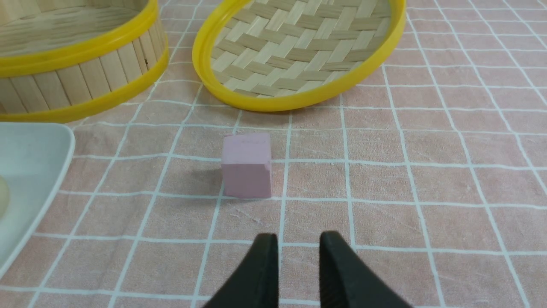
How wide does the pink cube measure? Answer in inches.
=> roughly 1.3 inches
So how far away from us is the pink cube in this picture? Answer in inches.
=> roughly 10.9 inches
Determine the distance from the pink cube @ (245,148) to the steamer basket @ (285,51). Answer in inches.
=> roughly 7.2 inches
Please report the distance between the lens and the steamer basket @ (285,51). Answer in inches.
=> roughly 16.6 inches
